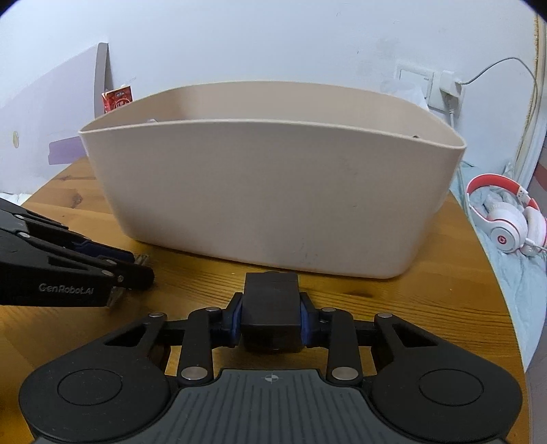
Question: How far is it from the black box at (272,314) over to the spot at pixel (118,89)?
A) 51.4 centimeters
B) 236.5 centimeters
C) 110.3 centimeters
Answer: A)

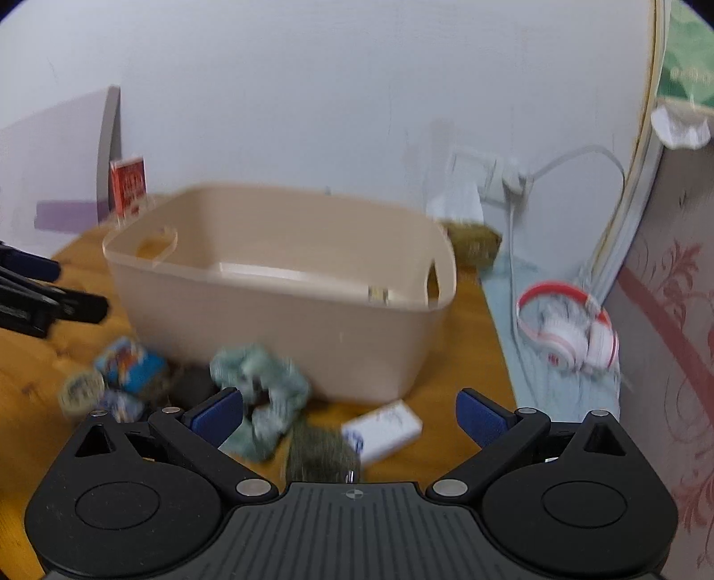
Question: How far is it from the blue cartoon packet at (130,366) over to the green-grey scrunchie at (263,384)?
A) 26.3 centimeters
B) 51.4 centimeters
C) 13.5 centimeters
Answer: C)

